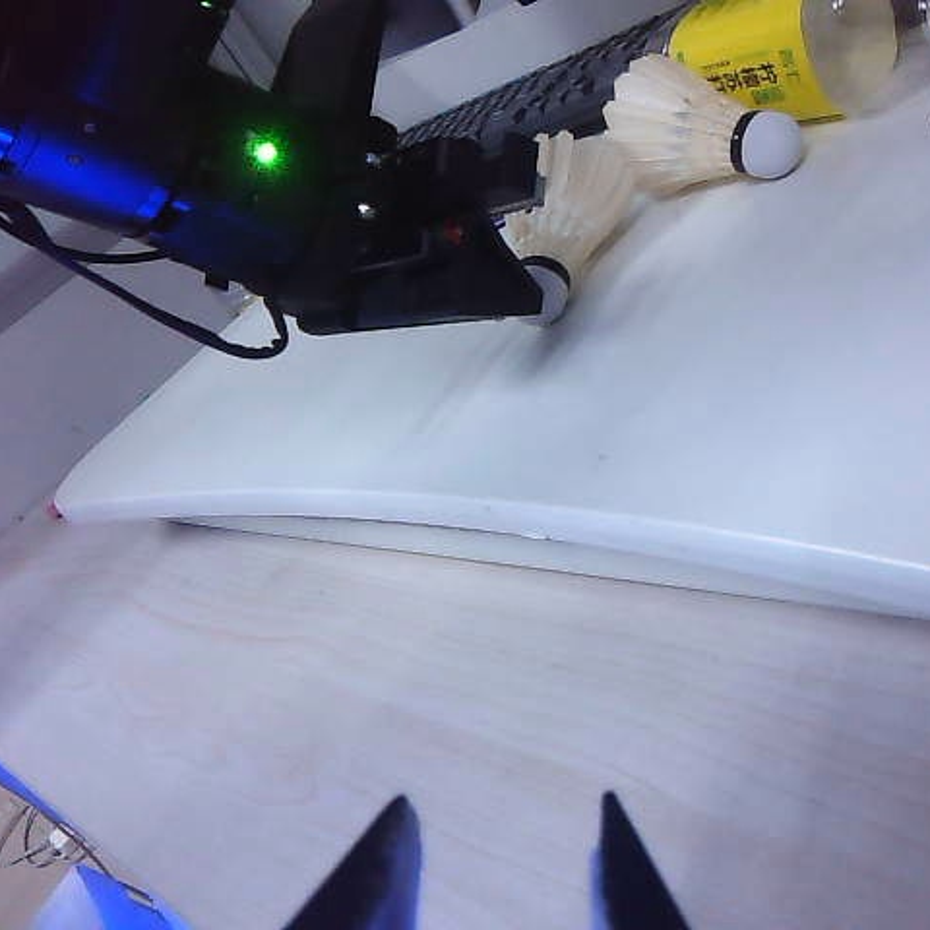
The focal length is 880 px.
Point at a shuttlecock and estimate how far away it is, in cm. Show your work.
Position in the image: (684, 134)
Edges: (612, 101), (773, 178)
Size in the image = √((773 - 612)² + (178 - 101)²) = 178 px
Actual size ≈ 8.0 cm
Distance from the camera = focal length × actual size / size in the image = 880 × 8.0 / 178 = 39.6 cm
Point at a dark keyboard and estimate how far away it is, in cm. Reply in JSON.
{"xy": [564, 95], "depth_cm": 58.1}
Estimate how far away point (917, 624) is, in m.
0.25
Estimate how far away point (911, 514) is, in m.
0.21
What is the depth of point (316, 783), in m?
0.33
